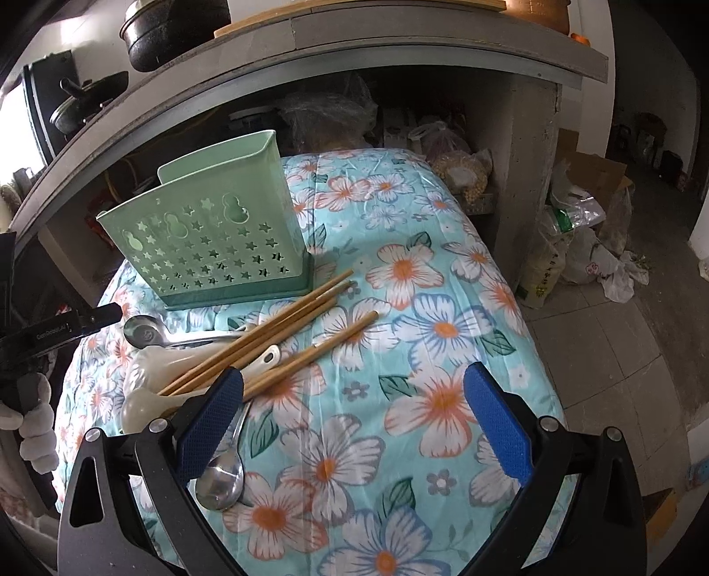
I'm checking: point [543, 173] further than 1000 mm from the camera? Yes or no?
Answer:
No.
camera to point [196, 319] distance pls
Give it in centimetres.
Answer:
24.6 cm.
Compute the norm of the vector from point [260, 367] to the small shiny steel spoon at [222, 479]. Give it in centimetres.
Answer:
9.4 cm.
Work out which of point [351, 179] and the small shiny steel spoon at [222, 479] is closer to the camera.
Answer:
The small shiny steel spoon at [222, 479].
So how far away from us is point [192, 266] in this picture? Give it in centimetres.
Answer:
21.6 cm.
